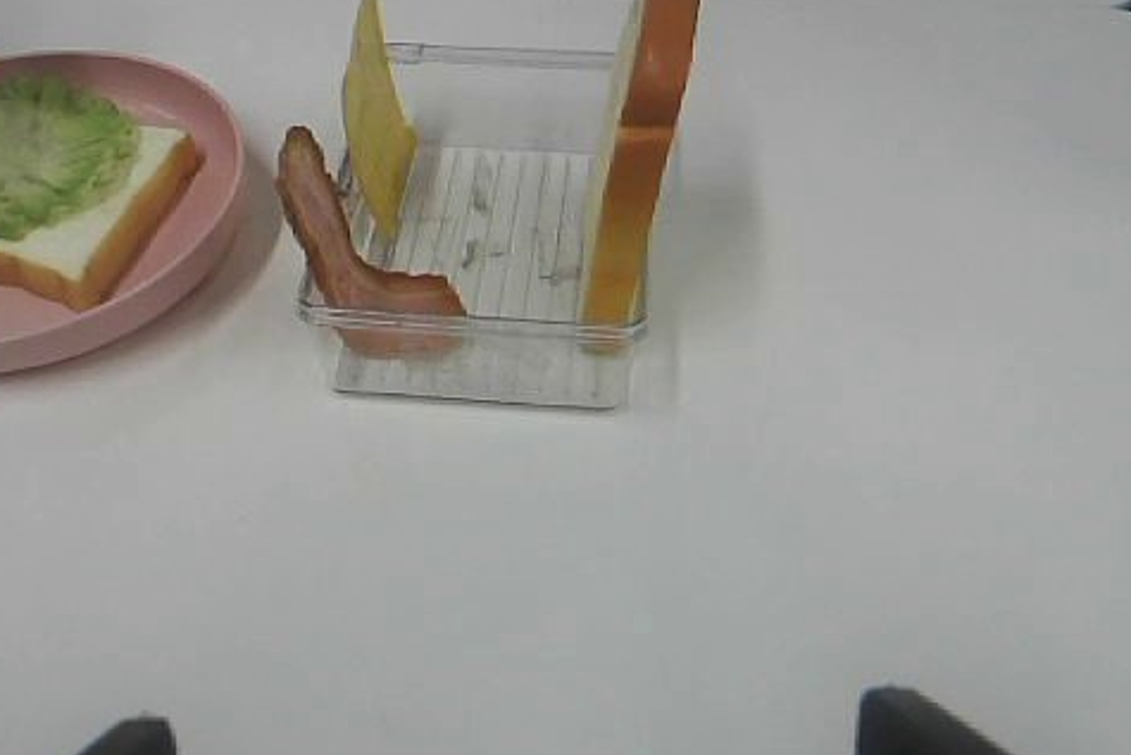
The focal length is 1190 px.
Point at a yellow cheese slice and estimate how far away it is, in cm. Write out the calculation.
Position in the image: (382, 136)
Opposite edges: (357, 15), (398, 221)
Size in pixels = sqrt((398 - 357)^2 + (221 - 15)^2) = 210 px
Real size ≈ 9.0 cm
Distance = focal length * real size / size in pixels = 1190 * 9.0 / 210 = 51.0 cm
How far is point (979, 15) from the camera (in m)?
0.655
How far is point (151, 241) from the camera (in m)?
0.537
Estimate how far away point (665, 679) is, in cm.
39.7
